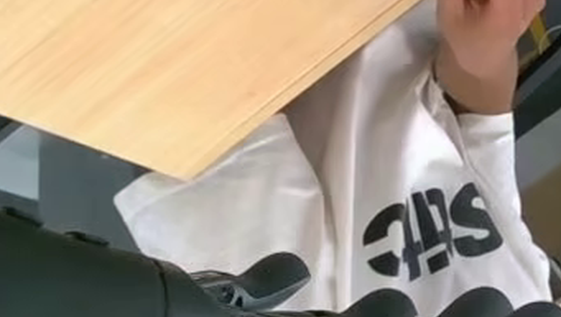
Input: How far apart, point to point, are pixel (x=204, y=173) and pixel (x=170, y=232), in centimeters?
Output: Estimated: 5.3 cm.
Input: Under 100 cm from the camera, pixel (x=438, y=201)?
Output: yes
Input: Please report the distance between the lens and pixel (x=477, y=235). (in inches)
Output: It's 27.4 in away.
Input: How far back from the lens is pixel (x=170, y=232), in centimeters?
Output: 58.2 cm, roughly.
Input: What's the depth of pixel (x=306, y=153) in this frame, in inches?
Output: Roughly 24.3 in.
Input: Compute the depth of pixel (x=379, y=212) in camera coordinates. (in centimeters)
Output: Estimated at 62.9 cm.
